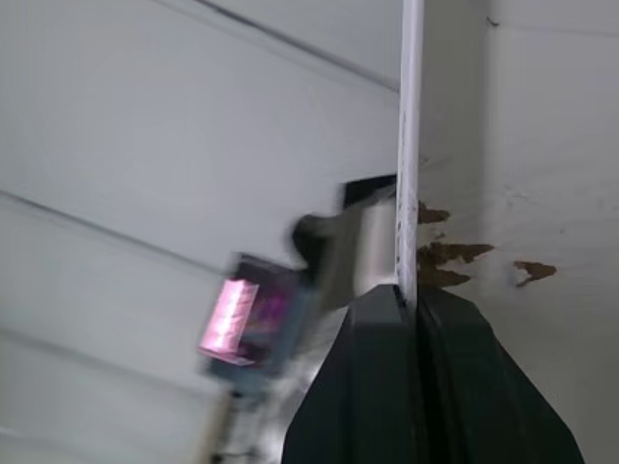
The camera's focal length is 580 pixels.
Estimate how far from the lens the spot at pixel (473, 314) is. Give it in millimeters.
85 mm, roughly.
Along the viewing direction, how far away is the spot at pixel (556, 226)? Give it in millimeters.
About 114 mm from the camera.
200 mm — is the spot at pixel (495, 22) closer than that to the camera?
yes
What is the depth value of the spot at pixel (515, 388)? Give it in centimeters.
It's 7.0 cm away.
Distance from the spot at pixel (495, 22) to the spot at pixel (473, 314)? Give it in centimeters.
Best guess: 7.1 cm.
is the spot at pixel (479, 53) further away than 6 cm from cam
yes
